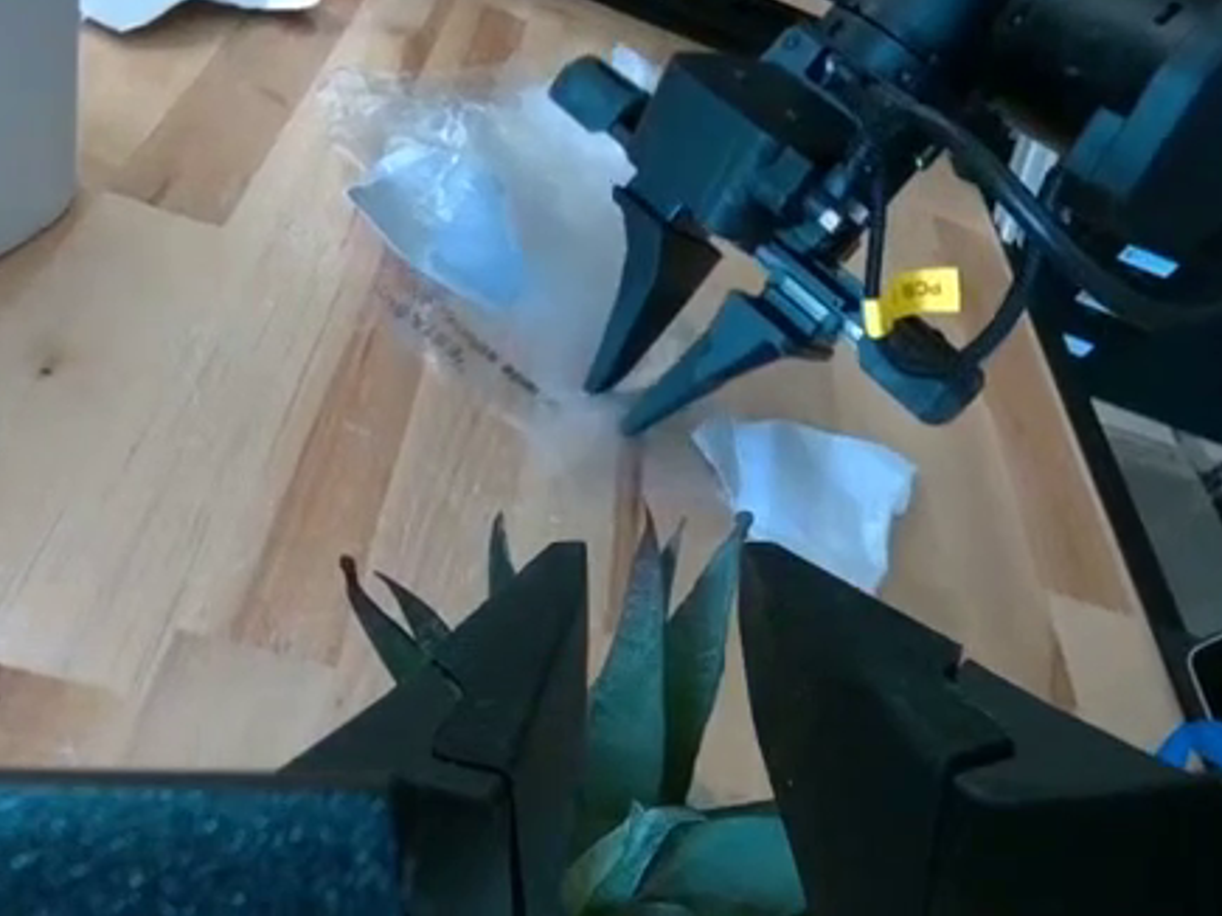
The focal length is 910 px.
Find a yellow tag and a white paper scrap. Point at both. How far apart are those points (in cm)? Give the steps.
Yellow tag: at (920, 293), depth ≈ 27.6 cm
White paper scrap: at (807, 490), depth ≈ 35.5 cm
Offset across the image ≈ 6.7 cm
Depth offset = 35.5 − 27.6 = 7.9 cm
Distance = √(offset across the image² + depth offset²) = √(6.7² + 7.9²) = 10.4 cm
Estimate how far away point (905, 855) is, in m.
0.063
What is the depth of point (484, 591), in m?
0.280
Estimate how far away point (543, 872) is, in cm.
7.4
